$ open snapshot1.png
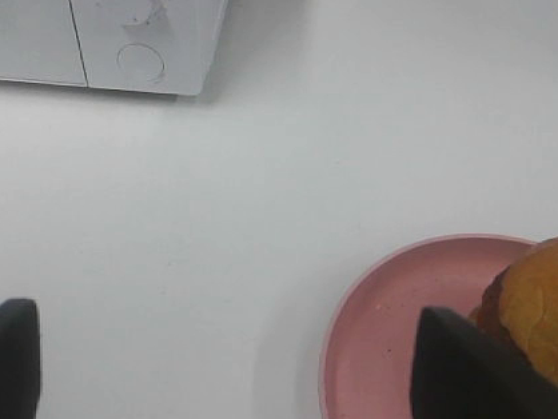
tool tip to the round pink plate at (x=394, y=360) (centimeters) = 27.1
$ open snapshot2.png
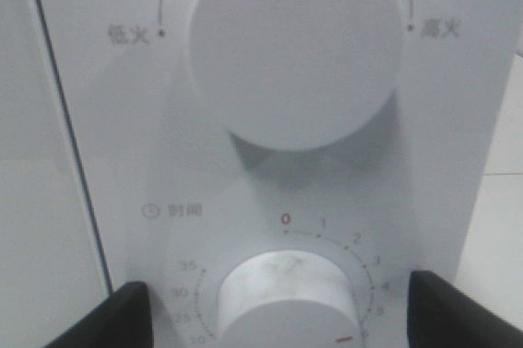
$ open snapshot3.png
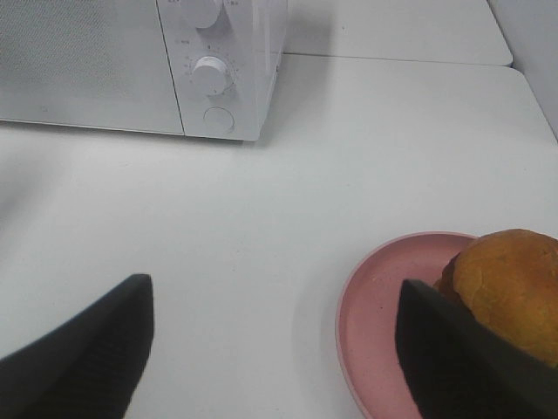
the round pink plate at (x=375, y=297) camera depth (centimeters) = 37.6
